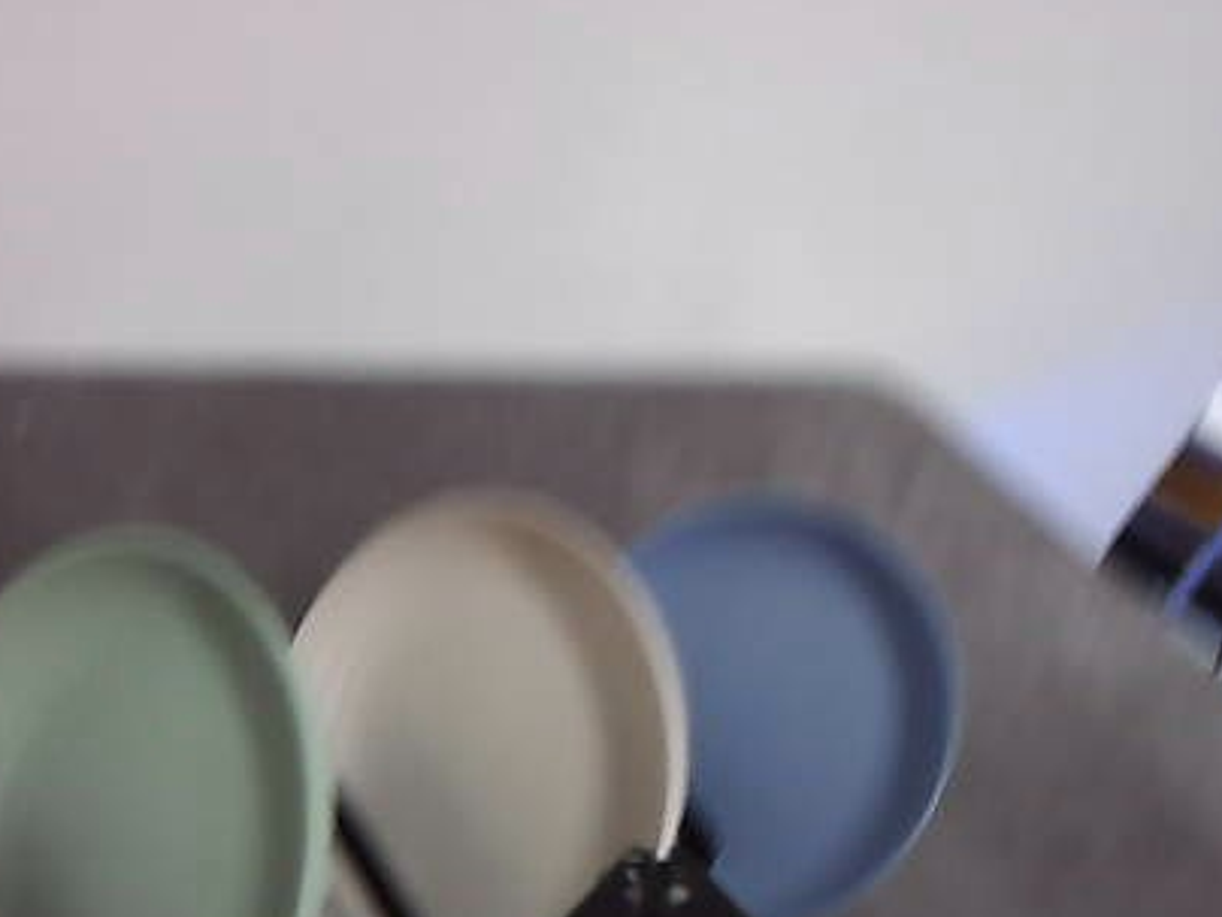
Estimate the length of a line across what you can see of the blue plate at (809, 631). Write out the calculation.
True size ≈ 18.5 cm
Edge pixels: (765, 493), (864, 887)
Apparent size = √((864 − 765)² + (887 − 493)²) = 406 px
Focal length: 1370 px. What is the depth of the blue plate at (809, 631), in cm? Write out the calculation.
Distance from the camera = focal length × true size ÷ apparent size = 1370 × 18.5 ÷ 406 = 62.4 cm
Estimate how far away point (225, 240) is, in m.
0.769
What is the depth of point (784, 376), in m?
1.118
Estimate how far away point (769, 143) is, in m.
0.929
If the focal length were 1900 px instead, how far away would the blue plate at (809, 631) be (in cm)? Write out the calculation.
Distance from the camera = focal length × true size ÷ apparent size = 1900 × 18.5 ÷ 406 = 86.6 cm
